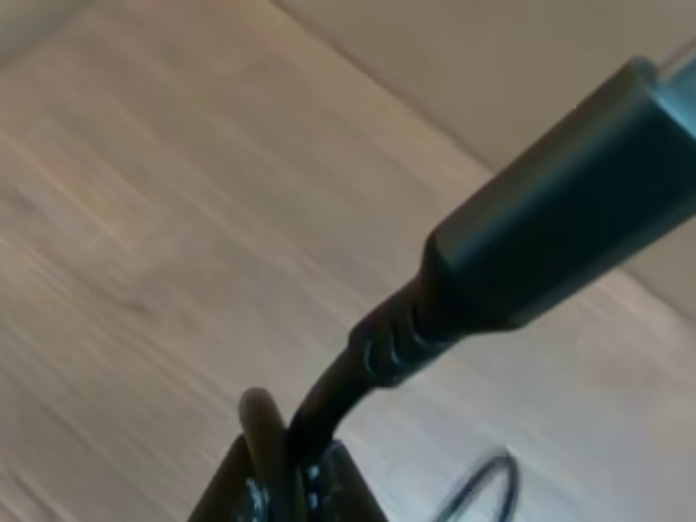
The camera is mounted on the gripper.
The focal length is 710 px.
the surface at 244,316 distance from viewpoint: 47.7 centimetres
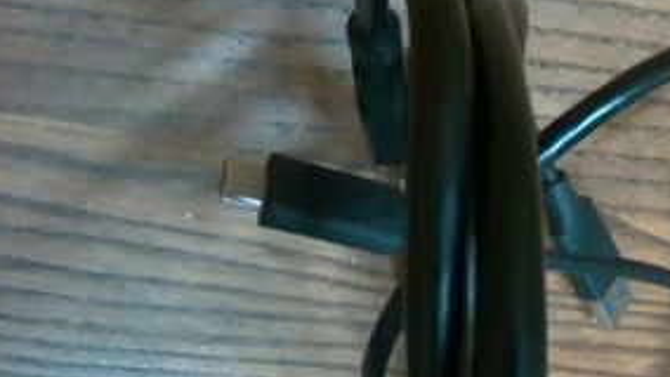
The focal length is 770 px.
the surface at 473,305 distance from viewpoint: 6.0 centimetres
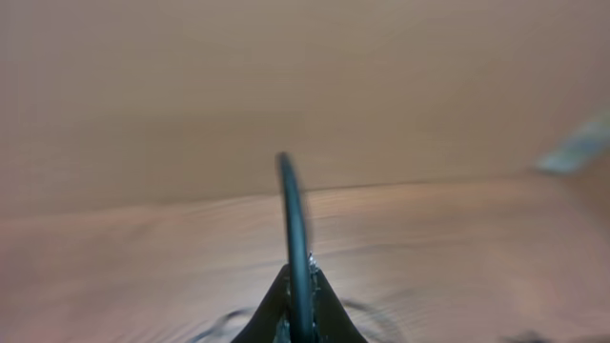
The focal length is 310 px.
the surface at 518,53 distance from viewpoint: 53.0 centimetres
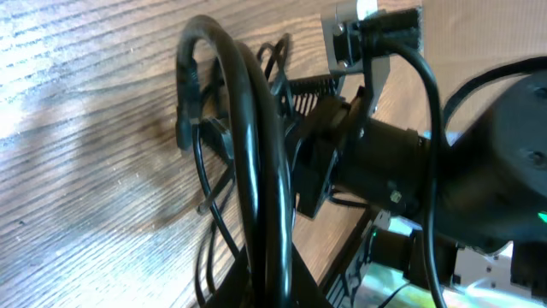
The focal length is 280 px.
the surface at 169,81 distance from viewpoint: 21.4 centimetres
